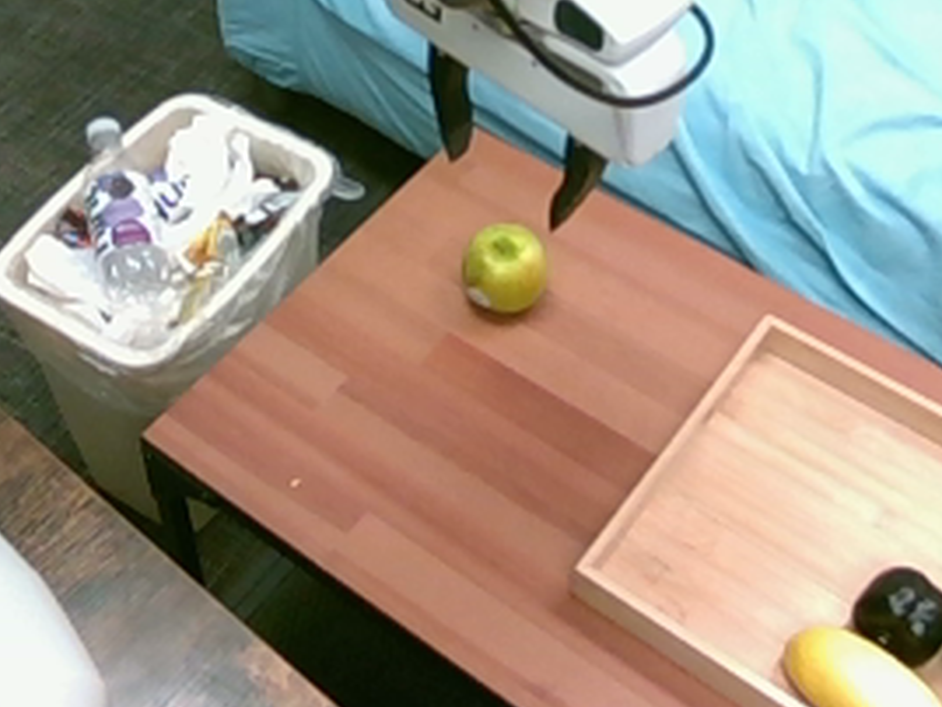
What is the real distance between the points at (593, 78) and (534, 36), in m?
0.044
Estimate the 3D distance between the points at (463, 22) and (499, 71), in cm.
3.5
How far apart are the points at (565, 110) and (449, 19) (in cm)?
9.2
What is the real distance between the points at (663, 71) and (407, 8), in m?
0.181
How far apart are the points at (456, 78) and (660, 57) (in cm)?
16.3
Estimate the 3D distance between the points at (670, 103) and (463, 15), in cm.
13.4
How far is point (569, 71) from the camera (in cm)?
74.7
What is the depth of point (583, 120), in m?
0.759
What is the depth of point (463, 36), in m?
0.804
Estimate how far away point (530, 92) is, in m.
0.783
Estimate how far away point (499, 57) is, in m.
0.789
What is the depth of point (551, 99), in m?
0.771
